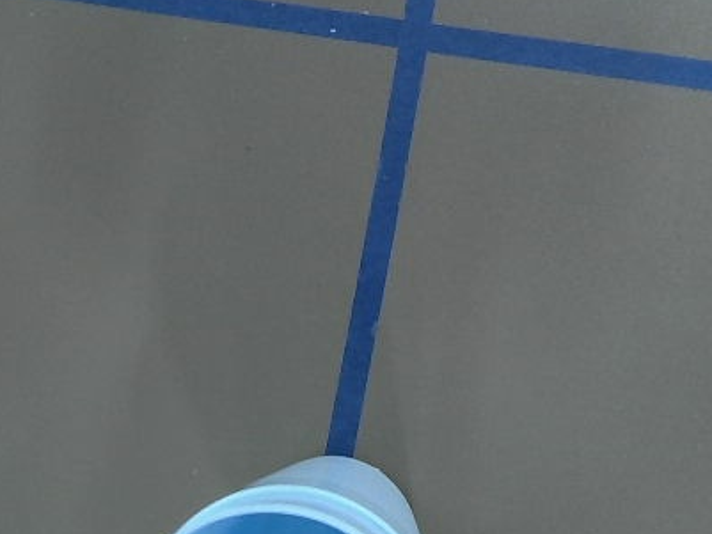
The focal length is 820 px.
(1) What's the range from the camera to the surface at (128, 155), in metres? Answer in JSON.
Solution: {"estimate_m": 0.294}
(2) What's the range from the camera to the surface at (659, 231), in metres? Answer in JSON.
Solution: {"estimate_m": 0.273}
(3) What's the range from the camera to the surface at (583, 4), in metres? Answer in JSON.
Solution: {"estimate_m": 0.276}
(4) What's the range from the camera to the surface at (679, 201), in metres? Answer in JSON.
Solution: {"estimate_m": 0.272}
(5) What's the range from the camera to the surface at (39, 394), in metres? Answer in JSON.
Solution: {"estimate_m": 0.297}
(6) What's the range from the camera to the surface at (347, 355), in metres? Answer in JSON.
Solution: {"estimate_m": 0.284}
